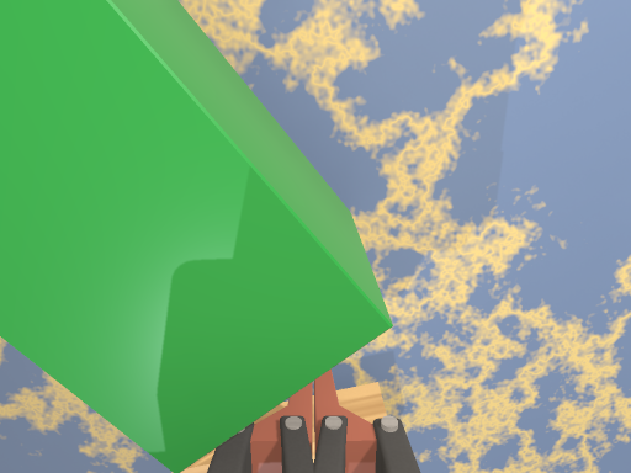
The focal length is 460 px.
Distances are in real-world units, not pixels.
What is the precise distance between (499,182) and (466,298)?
0.045m

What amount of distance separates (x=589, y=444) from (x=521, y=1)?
18.3 centimetres

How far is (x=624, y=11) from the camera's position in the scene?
0.140 meters

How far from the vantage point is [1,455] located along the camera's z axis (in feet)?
0.625

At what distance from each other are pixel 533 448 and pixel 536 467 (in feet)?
0.038

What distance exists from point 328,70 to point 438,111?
3.8 cm

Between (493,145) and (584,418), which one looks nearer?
(493,145)

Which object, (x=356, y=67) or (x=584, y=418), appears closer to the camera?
(x=356, y=67)

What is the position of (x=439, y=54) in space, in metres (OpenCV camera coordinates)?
(0.038, -0.056, 0.142)

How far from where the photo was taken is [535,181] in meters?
0.158

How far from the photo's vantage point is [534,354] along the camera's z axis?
18.4cm

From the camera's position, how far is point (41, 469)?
7.64 inches

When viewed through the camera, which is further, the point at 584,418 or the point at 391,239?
the point at 584,418

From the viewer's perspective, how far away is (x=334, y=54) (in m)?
0.141

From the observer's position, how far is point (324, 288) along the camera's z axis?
86 mm

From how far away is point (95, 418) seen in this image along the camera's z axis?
18.6 centimetres

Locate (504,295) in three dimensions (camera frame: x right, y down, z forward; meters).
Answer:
(0.071, 0.022, 0.174)
